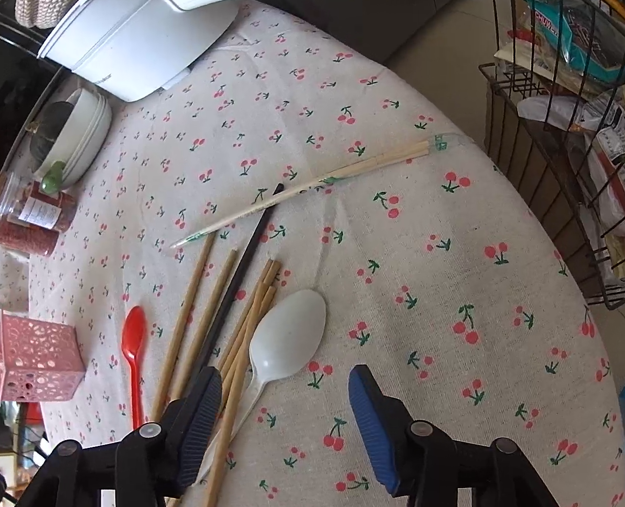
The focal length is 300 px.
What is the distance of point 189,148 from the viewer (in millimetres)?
252

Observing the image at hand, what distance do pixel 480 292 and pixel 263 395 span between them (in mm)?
132

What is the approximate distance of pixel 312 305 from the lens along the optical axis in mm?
160

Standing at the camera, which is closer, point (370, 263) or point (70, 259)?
point (370, 263)

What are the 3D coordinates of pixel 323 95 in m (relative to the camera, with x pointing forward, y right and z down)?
(0.210, 0.011, -0.124)

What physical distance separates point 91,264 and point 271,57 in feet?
0.966

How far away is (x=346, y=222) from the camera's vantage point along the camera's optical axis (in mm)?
172

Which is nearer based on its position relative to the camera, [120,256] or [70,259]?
[120,256]

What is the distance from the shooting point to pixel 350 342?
0.491 feet

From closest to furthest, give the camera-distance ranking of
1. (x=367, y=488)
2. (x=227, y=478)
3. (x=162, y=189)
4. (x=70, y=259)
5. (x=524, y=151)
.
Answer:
(x=367, y=488) < (x=227, y=478) < (x=162, y=189) < (x=524, y=151) < (x=70, y=259)

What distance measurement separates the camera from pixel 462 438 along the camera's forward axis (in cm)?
11.0

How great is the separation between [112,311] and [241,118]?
0.214 m

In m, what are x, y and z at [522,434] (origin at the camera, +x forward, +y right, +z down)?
(0.098, 0.105, 0.080)

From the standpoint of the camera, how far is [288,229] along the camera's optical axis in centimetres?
18.5

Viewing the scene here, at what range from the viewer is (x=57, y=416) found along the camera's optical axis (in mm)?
241

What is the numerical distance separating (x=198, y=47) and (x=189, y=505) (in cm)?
45.5

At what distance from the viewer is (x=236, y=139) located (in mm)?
230

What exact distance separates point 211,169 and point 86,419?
0.294m

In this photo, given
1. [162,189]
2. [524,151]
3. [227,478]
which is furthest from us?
[524,151]

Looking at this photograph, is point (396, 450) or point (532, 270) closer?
point (396, 450)

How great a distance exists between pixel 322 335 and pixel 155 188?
0.706 ft

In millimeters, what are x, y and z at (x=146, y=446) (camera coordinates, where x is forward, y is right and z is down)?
(58, -44, 50)

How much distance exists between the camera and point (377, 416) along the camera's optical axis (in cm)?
7.9
